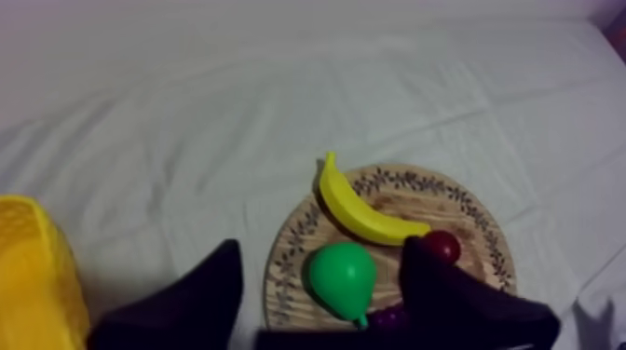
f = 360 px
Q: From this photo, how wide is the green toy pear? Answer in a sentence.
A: To grasp the green toy pear, the gripper must open about 6.7 cm.
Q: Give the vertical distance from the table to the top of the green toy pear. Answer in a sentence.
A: Measured up from the table, the highest point of the green toy pear is at 5.6 cm.
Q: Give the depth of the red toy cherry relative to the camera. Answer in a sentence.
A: From the look of it, the red toy cherry is 38.8 cm from the camera.
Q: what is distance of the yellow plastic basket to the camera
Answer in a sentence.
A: The yellow plastic basket sits 32.4 cm from the camera.
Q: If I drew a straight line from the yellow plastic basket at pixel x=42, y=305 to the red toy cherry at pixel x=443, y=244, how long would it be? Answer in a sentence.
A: The yellow plastic basket at pixel x=42, y=305 and the red toy cherry at pixel x=443, y=244 sit about 48.8 cm from each other.
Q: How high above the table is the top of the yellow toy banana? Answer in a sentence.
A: Measured up from the table, the highest point of the yellow toy banana is at 4.2 cm.
